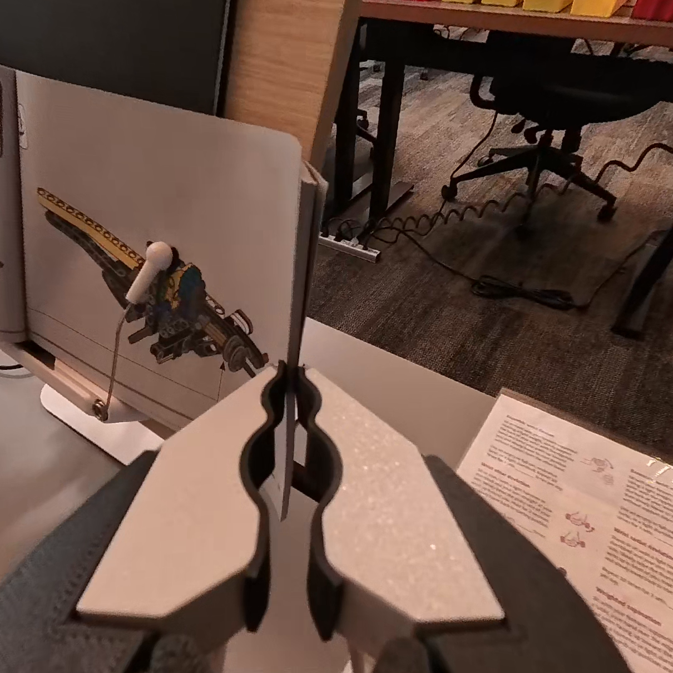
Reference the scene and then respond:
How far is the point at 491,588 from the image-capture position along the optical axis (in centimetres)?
6.5

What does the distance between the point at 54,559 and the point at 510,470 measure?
1.163 ft

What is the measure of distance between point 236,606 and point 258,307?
4.43 inches

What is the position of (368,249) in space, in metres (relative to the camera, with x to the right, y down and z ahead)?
(0.112, -0.315, 1.849)

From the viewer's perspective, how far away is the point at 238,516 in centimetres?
7.4

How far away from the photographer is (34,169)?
198mm

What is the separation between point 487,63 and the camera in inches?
54.35

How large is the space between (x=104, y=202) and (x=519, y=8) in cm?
139.7

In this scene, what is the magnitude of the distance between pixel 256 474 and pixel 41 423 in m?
0.370

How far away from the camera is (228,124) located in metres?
0.154

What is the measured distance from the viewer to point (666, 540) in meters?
0.321

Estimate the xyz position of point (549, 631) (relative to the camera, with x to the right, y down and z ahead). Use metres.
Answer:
(0.030, 0.041, 0.060)

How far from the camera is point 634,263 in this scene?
187.4cm

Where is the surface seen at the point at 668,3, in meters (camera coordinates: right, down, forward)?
(0.665, -0.656, 1.111)

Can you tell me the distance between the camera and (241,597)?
0.205ft

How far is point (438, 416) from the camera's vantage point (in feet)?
1.302
